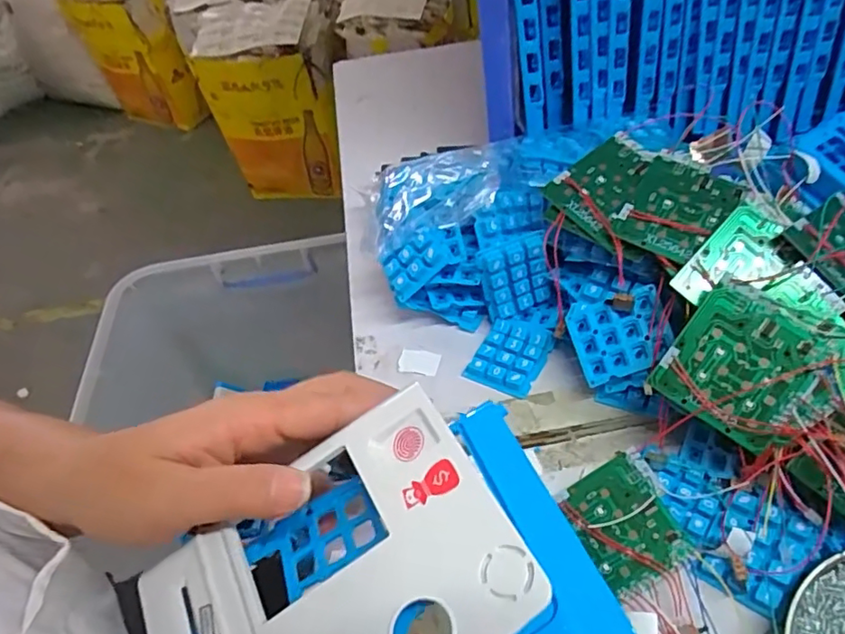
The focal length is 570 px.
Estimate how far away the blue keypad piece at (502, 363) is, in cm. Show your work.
Opposite edges: (532, 322), (492, 389)
Real size ≈ 5.5 cm
Size in pixels = √((532 - 492)² + (389 - 322)²) = 78 px
Distance = focal length · real size / size in pixels = 570 · 5.5 / 78 = 40.2 cm
